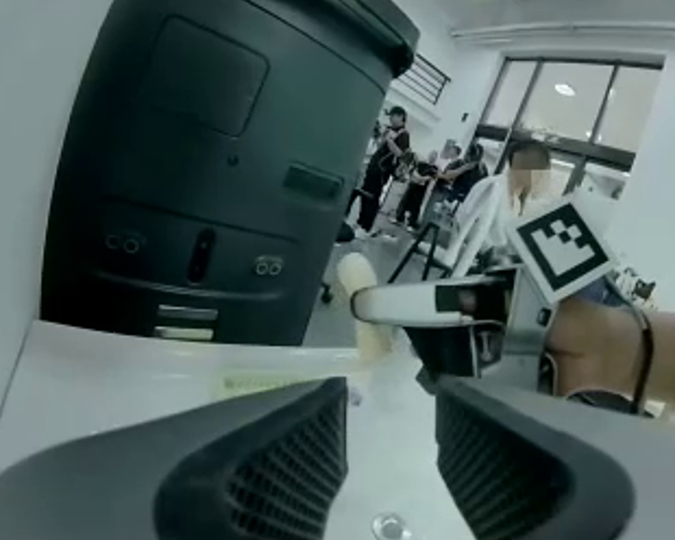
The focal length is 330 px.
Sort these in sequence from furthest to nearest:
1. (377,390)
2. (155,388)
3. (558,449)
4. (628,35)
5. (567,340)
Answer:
(628,35)
(377,390)
(155,388)
(567,340)
(558,449)

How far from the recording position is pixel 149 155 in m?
0.40

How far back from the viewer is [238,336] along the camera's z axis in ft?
2.00

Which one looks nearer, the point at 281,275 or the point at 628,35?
the point at 281,275

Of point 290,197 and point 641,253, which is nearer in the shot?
point 290,197

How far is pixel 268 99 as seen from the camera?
0.44 meters

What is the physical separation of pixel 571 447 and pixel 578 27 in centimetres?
619.6

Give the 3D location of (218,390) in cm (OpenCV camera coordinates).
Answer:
(-13.0, 13.2, 35.5)

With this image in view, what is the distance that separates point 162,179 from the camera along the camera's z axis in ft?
1.40

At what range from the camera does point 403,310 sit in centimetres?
22.1

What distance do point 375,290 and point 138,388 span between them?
26.3cm

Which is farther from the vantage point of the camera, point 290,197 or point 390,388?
point 290,197

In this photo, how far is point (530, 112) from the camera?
189.61 inches

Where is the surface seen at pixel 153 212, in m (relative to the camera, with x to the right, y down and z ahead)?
(-0.260, -0.074, 0.440)

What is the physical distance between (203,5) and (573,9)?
236.02 inches

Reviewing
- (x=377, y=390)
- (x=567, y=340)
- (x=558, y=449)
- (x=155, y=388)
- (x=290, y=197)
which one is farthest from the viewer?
(x=290, y=197)

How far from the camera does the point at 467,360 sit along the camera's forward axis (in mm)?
212

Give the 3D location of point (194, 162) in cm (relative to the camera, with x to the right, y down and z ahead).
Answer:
(-20.2, -14.5, 43.5)

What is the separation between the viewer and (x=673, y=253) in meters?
2.75

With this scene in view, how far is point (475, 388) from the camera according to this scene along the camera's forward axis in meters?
0.10

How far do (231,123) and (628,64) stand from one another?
6172mm

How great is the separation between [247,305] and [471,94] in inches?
260.54

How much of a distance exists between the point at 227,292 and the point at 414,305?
1.351ft
